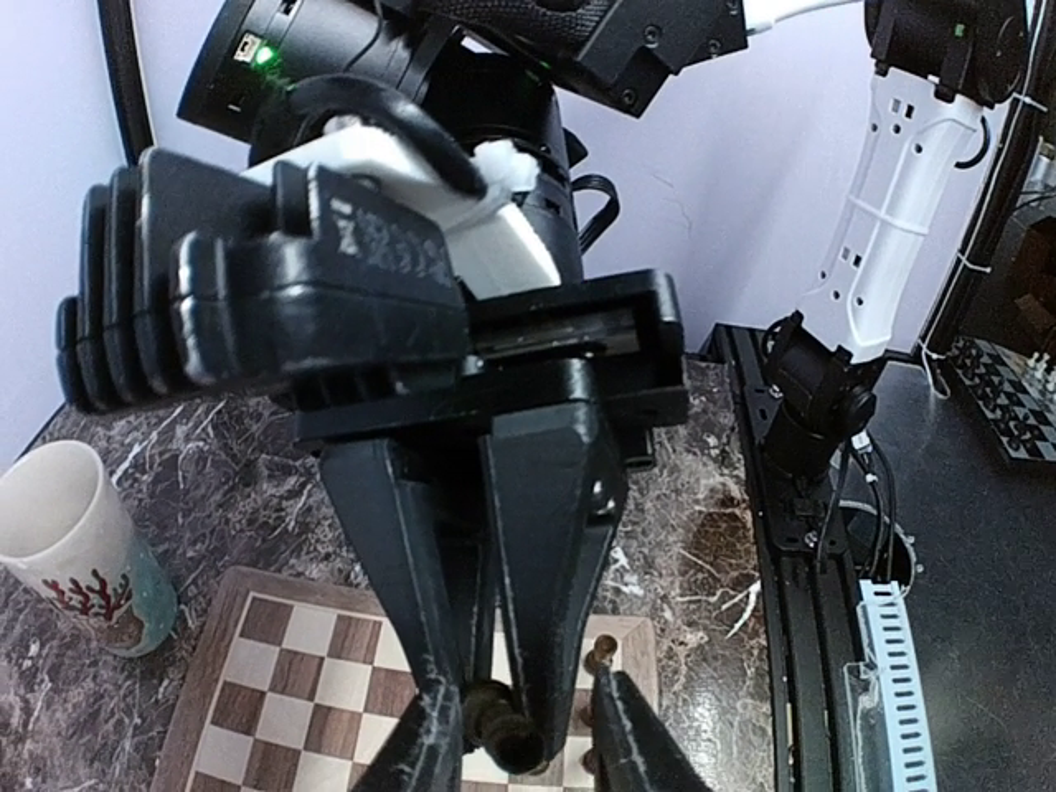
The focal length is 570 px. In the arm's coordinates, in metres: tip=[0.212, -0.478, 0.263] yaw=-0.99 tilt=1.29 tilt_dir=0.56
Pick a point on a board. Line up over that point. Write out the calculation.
Board: pixel (299, 685)
Spot straight below the gripper: (525, 715)
Offset right in the image ≈ -0.124 m
Offset up in the image ≈ 0.075 m
Image right, in the arm's axes = (cos(yaw), sin(yaw)) = (cos(-0.99), sin(-0.99)) = (0.549, -0.836)
Image up, in the arm's axes = (-sin(yaw), cos(yaw)) = (0.836, 0.549)
Move = offset right × image right + offset up × image up = -0.124 × (0.549, -0.836) + 0.075 × (0.836, 0.549) = (-0.005, 0.145) m
Target = tip + move = (0.212, -0.478) + (-0.005, 0.145) = (0.207, -0.333) m
Length of the move = √((-0.005)² + 0.145²) = 0.145 m
Lined up already (within 0.02 m)? 0.145 ≥ 0.02, so no
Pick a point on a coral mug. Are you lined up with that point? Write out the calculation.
Coral mug: pixel (71, 543)
Spot straight below the gripper: (525, 715)
Offset right in the image ≈ -0.235 m
Offset up in the image ≈ 0.091 m
Image right, in the arm's axes = (cos(yaw), sin(yaw)) = (cos(-0.99), sin(-0.99)) = (0.549, -0.836)
Image up, in the arm's axes = (-sin(yaw), cos(yaw)) = (0.836, 0.549)
Move = offset right × image right + offset up × image up = -0.235 × (0.549, -0.836) + 0.091 × (0.836, 0.549) = (-0.053, 0.246) m
Target = tip + move = (0.212, -0.478) + (-0.053, 0.246) = (0.159, -0.232) m
Length of the move = √((-0.053)² + 0.246²) = 0.252 m
Lined up (within 0.02 m)? 0.252 ≥ 0.02, so no
